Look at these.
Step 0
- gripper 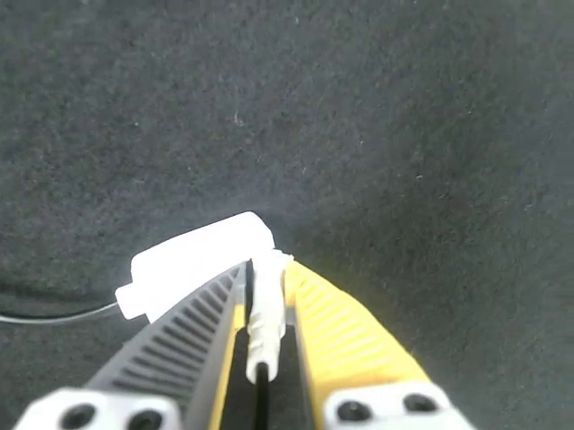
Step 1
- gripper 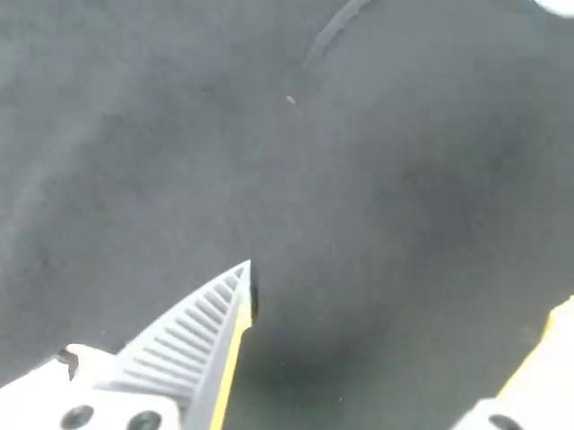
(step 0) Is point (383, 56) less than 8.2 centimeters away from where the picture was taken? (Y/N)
N
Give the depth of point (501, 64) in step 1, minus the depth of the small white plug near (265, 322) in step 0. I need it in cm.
12.5 centimeters
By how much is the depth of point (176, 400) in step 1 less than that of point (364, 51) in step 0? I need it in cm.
5.9 centimeters
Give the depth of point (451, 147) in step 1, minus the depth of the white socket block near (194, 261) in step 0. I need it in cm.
10.6 centimeters
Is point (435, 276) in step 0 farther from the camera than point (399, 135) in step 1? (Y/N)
N
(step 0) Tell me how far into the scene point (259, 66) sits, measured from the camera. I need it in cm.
~13.6 centimeters
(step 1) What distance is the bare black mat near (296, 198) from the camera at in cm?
~25.1 centimeters
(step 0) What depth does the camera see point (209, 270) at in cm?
~14.4 centimeters
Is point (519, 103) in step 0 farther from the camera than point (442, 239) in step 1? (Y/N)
N
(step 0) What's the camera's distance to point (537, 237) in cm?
~18.9 centimeters
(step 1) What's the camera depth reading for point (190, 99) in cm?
~22.6 centimeters
